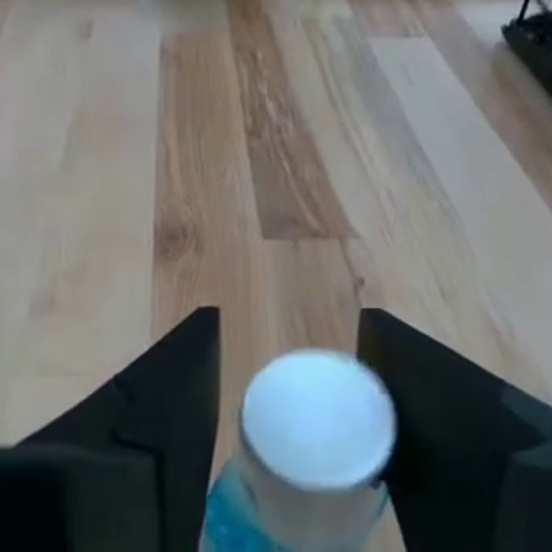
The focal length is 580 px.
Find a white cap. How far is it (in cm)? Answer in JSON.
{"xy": [316, 418], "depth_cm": 8.0}
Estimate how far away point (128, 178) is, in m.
0.262
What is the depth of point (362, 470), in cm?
7.5
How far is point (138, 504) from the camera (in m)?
0.052
